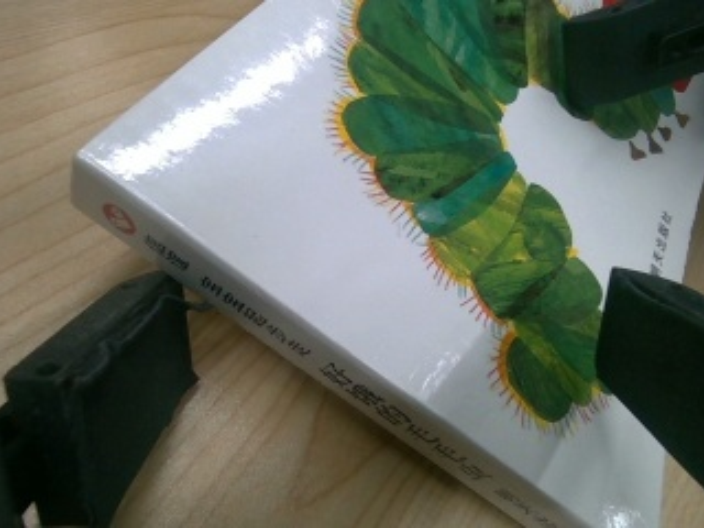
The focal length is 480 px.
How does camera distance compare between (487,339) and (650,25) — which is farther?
(650,25)

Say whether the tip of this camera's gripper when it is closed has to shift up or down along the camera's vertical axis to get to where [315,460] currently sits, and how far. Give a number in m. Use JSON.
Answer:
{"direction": "down", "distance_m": 0.034}

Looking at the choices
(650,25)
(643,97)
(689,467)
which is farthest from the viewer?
(643,97)

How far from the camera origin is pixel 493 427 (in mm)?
83

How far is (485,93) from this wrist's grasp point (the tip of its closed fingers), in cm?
5.6

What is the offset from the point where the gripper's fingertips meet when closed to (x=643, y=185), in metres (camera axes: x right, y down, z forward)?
(0.071, -0.029, 0.017)

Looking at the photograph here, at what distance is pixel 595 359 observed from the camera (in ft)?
0.305

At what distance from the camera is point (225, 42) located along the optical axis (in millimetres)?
87

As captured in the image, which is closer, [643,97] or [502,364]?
[502,364]

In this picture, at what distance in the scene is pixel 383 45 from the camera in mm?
102

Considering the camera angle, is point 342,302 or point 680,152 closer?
point 342,302

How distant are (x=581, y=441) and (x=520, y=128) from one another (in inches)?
2.71

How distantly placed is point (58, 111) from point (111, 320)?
87 mm

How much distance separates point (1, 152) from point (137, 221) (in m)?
0.066

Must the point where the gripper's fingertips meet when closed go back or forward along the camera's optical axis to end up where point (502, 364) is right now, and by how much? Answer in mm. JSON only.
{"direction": "back", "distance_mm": 25}

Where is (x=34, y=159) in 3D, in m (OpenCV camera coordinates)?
(-0.078, -0.025, 0.114)

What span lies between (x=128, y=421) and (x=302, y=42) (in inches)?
2.93

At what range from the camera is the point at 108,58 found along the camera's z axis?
140mm

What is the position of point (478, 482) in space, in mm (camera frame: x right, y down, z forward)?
(24, 42, 90)

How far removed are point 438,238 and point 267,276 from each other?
0.114 feet

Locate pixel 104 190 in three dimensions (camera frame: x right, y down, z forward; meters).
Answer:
(-0.038, -0.011, 0.072)

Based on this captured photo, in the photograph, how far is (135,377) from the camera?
0.068m

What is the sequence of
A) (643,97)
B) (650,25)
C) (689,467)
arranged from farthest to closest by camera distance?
(643,97) > (650,25) > (689,467)

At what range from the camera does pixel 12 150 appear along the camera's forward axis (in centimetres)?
11.3

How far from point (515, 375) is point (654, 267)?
5.4 cm

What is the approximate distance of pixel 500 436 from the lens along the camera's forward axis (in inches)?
3.29

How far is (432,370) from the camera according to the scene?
0.082m
